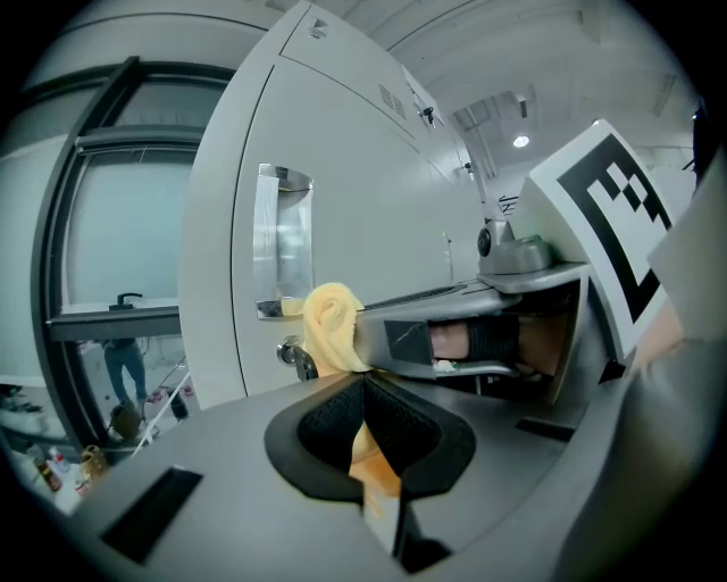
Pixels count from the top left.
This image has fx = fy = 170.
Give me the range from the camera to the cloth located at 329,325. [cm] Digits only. 8.9
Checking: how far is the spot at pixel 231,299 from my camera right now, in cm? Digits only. 8.9
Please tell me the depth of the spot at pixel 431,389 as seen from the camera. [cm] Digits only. 7.8
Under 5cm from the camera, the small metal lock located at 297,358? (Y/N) N
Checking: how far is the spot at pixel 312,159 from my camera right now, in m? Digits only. 0.126
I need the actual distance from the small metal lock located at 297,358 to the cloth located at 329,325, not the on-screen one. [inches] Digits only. 2.0
